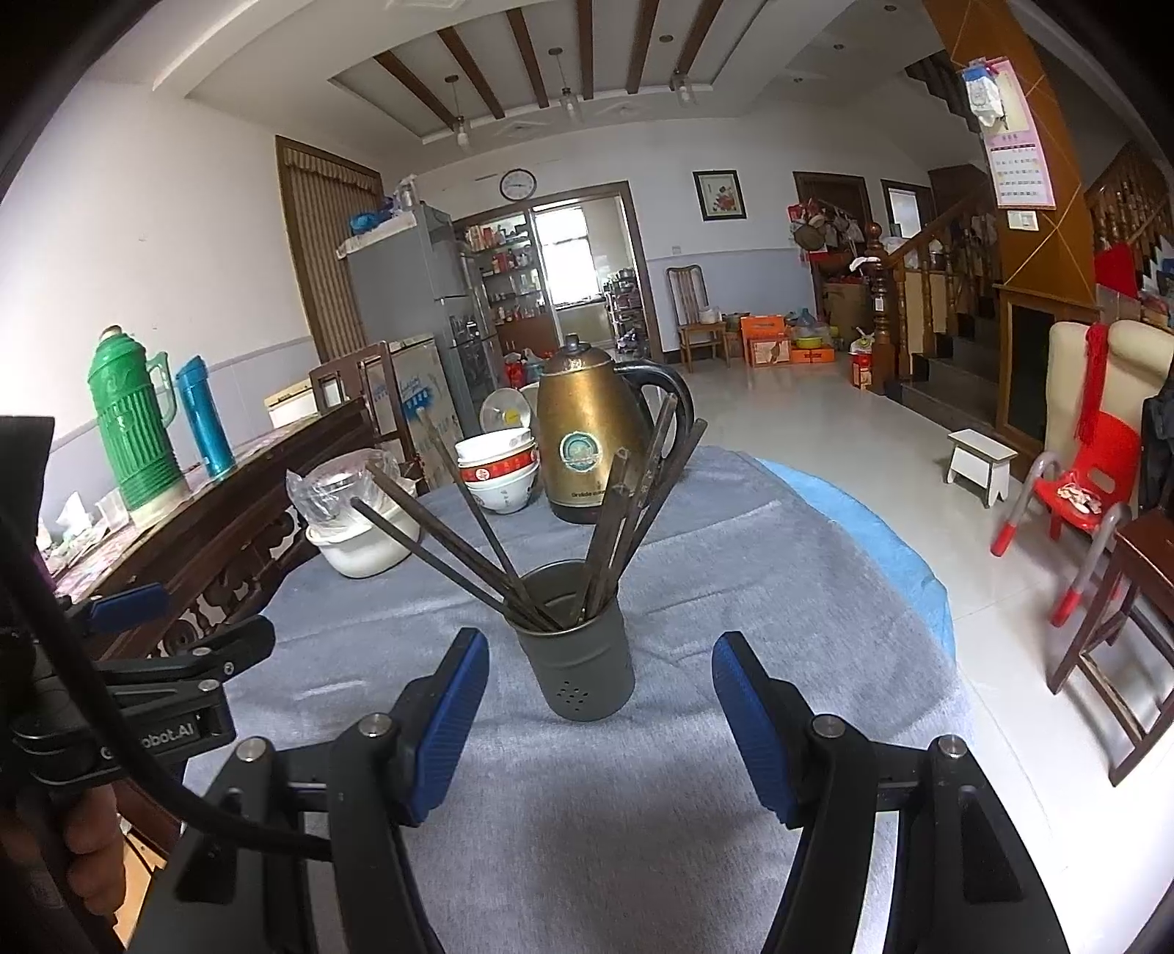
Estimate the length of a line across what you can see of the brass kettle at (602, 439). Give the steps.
Physical span ≈ 22.2 cm
Endpoints: (574, 522), (630, 361)
Span in pixels = √((630 − 574)² + (522 − 361)²) = 170 px
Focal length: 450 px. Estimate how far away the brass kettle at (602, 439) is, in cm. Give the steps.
Distance = focal length × physical span ÷ span in pixels = 450 × 22.2 ÷ 170 = 58.8 cm
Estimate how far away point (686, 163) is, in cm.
347.6
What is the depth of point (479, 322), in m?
3.51
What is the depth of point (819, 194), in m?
3.53
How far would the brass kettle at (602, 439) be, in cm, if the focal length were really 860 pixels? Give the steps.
Distance = focal length × physical span ÷ span in pixels = 860 × 22.2 ÷ 170 = 112.3 cm
